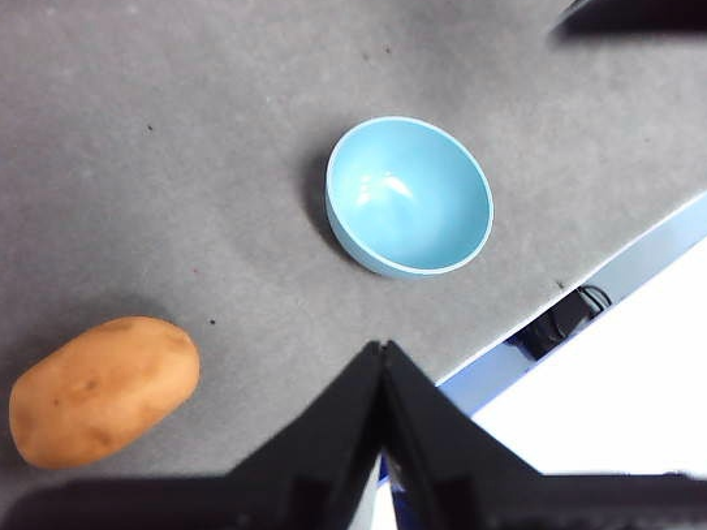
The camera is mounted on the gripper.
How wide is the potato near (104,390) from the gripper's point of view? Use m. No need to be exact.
Best guess: 0.06 m.
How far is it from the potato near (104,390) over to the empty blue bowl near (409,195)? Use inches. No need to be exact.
I get 10 in.
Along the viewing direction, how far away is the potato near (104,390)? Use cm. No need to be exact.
Around 29 cm.
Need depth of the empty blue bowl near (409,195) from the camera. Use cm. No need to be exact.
It's roughly 46 cm from the lens.
